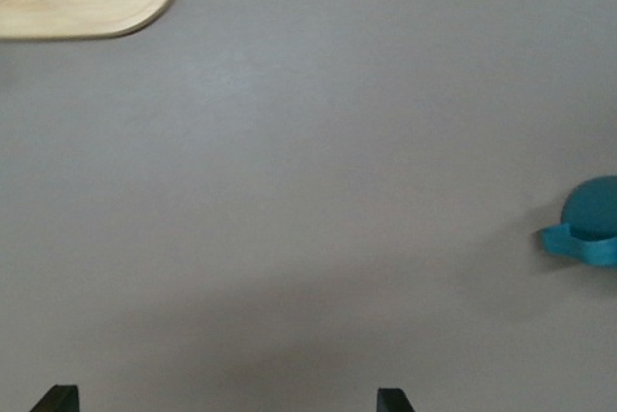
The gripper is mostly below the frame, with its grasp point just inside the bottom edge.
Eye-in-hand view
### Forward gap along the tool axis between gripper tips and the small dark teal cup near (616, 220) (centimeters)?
around 19.4 cm

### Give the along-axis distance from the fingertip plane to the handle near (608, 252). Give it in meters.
around 0.181 m

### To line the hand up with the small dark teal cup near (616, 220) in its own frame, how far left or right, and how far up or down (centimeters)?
26.2 cm right; 3.6 cm up

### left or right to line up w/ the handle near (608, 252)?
right

